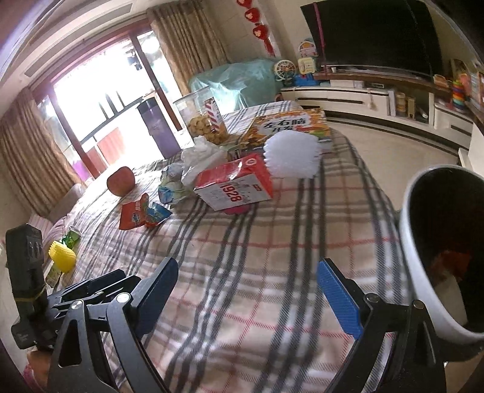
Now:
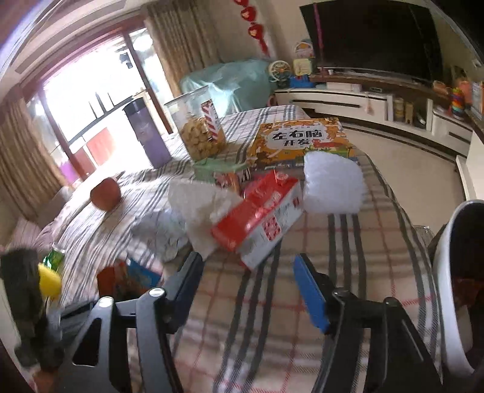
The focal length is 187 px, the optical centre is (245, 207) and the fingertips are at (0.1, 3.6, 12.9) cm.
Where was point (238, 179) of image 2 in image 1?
[231, 157]
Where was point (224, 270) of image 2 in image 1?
[215, 222]
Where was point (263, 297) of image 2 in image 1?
[242, 240]
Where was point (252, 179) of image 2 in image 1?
[242, 156]
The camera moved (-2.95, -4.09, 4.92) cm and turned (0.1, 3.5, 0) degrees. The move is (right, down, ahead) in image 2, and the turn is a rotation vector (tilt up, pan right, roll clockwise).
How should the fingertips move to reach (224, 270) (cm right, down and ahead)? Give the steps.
Same point in image 1: (215, 222)
Lens distortion: small
With the camera's turn undone = (215, 222) rotated by (-0.1, -3.5, 0) degrees = (203, 223)
Shift in y = 223 - 270 = -47 px
Pixels from centre = 223 - 207 = 16 px
Depth = (focal length * move down - pixels from centre * move ahead) / shift = (187 * (-4.09) - 16 * 4.92) / (-47) = (-764.83 - 78.72) / (-47) = -843.55 / (-47) = 17.9 cm
Right of the camera: about -2.0 cm
Down from the camera: about 6.3 cm
From the fingertips = (right, down, depth) - fingertips = (-2.0, 6.3, 17.9) - (0.1, 3.6, 12.9) = (-2.1, 2.7, 5.0) cm
Would closing now pinch that exact spot? no
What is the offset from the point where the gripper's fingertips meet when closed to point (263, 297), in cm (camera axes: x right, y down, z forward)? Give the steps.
Same point in image 1: (242, 240)
Lens distortion: too large to triangulate
Depth by eye: about 14.1 cm
Right of the camera: about 1.5 cm
Down from the camera: about 7.4 cm
From the fingertips = (right, down, depth) - fingertips = (1.5, 7.4, 14.1) - (0.1, 3.6, 12.9) = (1.4, 3.8, 1.2) cm
Would closing now pinch that exact spot? no
